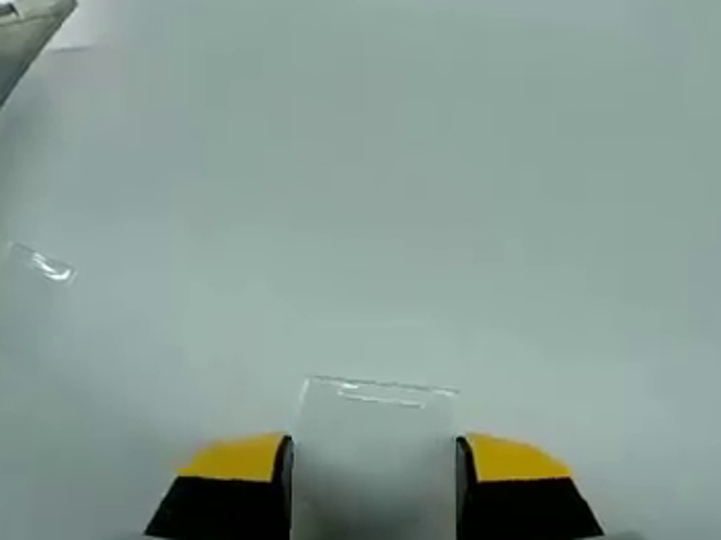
**Guess how far the spot at (339,327) is from the lens.
[A] 13.9 centimetres
[B] 23.6 centimetres**
A

**The spot at (563,150) or the spot at (600,460), which one's closer?
[A] the spot at (600,460)
[B] the spot at (563,150)**
A

**Need depth of the spot at (383,446) from the camera.
[A] 6.1 centimetres
[B] 12.4 centimetres**
B

**Of the two, the spot at (424,499) and the spot at (214,331), which is closest to the camera?
[A] the spot at (214,331)
[B] the spot at (424,499)**
B

**The spot at (339,327) and the spot at (563,150): distance?
[A] 17.0 centimetres
[B] 24.5 centimetres
[C] 8.2 centimetres
[D] 11.8 centimetres**
D

**how far is it the spot at (600,460) to the spot at (424,499)
[A] 23.3 centimetres
[B] 45.7 centimetres
[C] 6.1 centimetres
[D] 11.9 centimetres**
C

